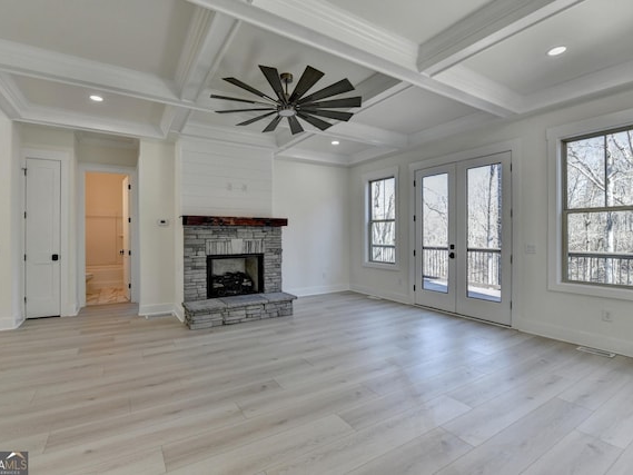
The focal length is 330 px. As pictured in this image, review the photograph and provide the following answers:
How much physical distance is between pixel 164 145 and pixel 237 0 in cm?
365

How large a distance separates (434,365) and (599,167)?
115 inches

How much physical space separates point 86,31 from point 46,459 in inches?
124

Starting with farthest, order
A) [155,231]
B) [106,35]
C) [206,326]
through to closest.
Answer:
[155,231] → [206,326] → [106,35]

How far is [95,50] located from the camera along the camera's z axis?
119 inches

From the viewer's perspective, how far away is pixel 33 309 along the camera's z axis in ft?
15.9

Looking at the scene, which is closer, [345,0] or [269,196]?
[345,0]

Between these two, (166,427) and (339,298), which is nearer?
(166,427)

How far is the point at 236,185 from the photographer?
543 centimetres

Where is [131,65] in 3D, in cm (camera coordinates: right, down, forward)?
(-186, -174, 327)

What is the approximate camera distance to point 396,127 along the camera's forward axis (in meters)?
5.20

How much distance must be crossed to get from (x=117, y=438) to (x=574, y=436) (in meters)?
2.89

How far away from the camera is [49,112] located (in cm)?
427

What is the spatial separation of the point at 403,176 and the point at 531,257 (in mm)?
2533

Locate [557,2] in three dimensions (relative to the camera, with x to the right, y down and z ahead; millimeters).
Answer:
(1615, -1571, 2196)

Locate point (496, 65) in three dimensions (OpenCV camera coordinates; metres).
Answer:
(1.83, -1.75, 3.32)

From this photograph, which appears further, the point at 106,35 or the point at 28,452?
the point at 106,35

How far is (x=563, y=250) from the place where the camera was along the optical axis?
3976 millimetres

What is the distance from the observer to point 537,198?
413 centimetres

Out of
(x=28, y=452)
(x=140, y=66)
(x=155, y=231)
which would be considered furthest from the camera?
(x=155, y=231)

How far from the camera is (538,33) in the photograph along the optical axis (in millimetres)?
2797

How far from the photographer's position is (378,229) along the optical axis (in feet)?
22.1

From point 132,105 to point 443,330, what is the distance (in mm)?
4968
